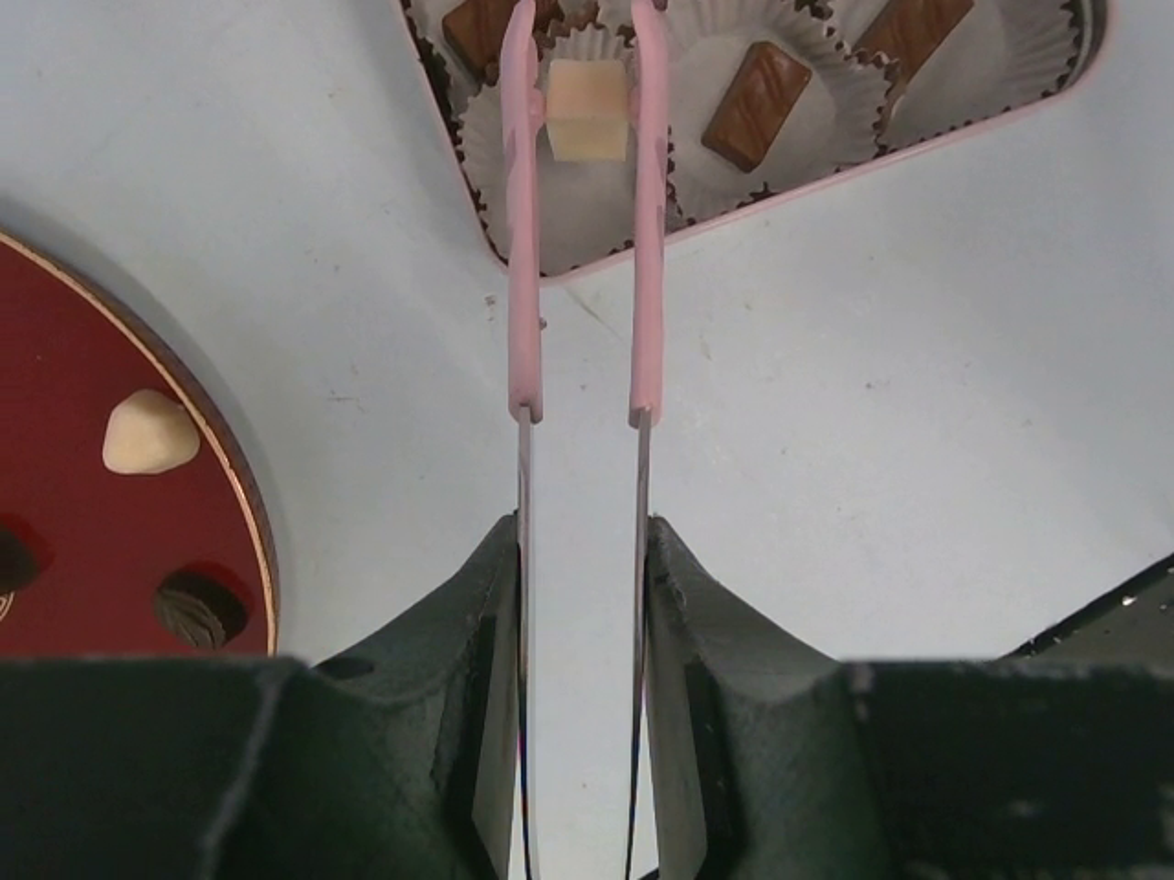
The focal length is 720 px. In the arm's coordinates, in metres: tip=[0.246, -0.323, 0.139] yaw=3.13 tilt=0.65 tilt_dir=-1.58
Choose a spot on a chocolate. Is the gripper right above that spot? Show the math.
Chocolate: at (767, 83)
Spot straight below the gripper: (588, 415)
Error right in the image ≈ 0.058 m
Error up in the image ≈ 0.110 m
Image right, in the arm's axes = (cos(yaw), sin(yaw)) = (cos(3.13), sin(3.13)) = (-1.000, 0.012)
Image up, in the arm's axes = (-sin(yaw), cos(yaw)) = (-0.012, -1.000)
Move = error right * image right + error up * image up = 0.058 * (-1.000, 0.012) + 0.110 * (-0.012, -1.000) = (-0.059, -0.109) m
Target = tip + move = (0.246, -0.323) + (-0.059, -0.109) = (0.187, -0.432) m
Distance to move = sqrt((-0.059)^2 + (-0.109)^2) = 0.124 m
Lined up (within 0.02 m)? 0.124 >= 0.02, so no
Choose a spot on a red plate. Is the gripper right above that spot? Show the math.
Red plate: at (103, 536)
Spot straight below the gripper: (588, 415)
Error right in the image ≈ -0.193 m
Error up in the image ≈ -0.047 m
Image right, in the arm's axes = (cos(yaw), sin(yaw)) = (cos(3.13), sin(3.13)) = (-1.000, 0.012)
Image up, in the arm's axes = (-sin(yaw), cos(yaw)) = (-0.012, -1.000)
Move = error right * image right + error up * image up = -0.193 * (-1.000, 0.012) + (-0.047) * (-0.012, -1.000) = (0.194, 0.045) m
Target = tip + move = (0.246, -0.323) + (0.194, 0.045) = (0.440, -0.278) m
Distance to move = sqrt(0.194^2 + 0.045^2) = 0.199 m
Lined up (within 0.02 m)? 0.199 >= 0.02, so no
